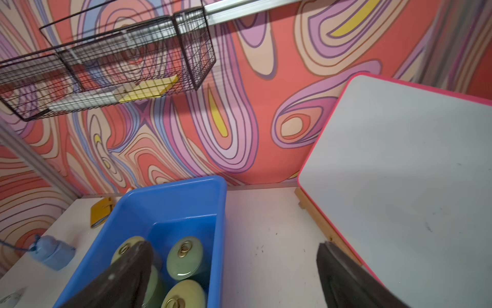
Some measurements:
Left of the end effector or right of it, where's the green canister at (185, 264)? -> left
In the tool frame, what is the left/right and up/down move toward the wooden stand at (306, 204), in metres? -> right: 0.168 metres and down: 0.211 metres
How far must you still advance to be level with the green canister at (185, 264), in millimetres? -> approximately 157 millimetres
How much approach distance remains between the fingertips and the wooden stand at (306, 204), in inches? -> approximately 10.7 inches
